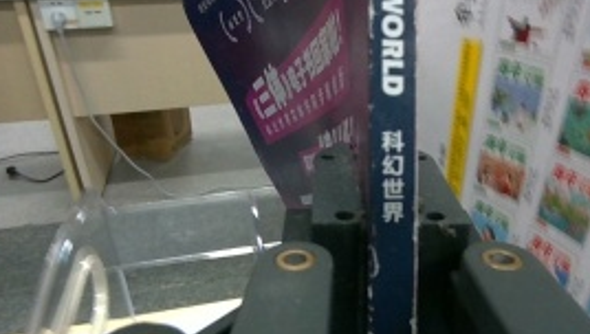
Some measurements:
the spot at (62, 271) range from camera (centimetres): 19.7
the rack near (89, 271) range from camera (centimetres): 22.1
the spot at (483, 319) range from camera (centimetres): 6.3
